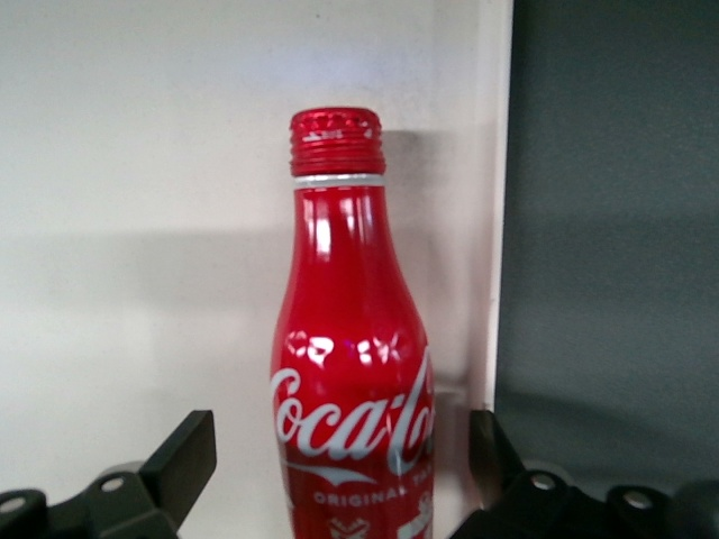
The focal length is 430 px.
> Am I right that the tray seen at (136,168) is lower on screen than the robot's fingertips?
no
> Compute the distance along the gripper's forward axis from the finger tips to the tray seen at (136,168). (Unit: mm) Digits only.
38
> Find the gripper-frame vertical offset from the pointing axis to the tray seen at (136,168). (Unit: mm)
92 up
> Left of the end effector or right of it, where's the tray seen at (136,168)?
left
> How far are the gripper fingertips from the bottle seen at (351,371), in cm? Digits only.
4.2
